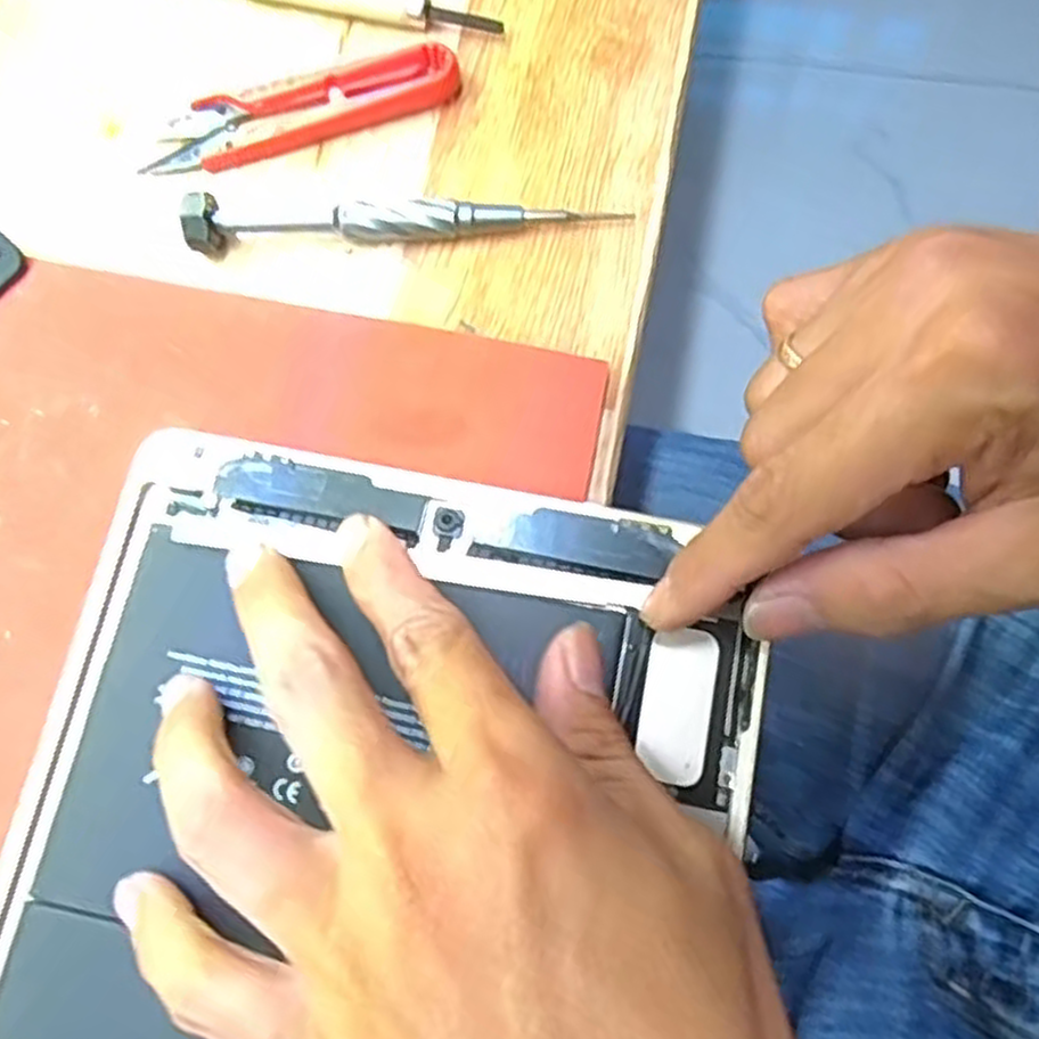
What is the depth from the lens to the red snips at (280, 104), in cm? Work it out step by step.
Edges: (141, 166), (461, 87)
Physical size across the line of sight ≈ 10.1 cm
Apparent size = √((461 - 141)² + (166 - 87)²) = 330 px
Focal length ≈ 870 px
Distance = focal length × physical size / apparent size = 870 × 10.1 / 330 = 26.6 cm
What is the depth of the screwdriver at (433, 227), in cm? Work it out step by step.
Edges: (178, 218), (634, 218)
Physical size across the line of sight ≈ 13.2 cm
Apparent size = 634 - 178 = 456 px
Distance = focal length × physical size / apparent size = 870 × 13.2 / 456 = 25.2 cm
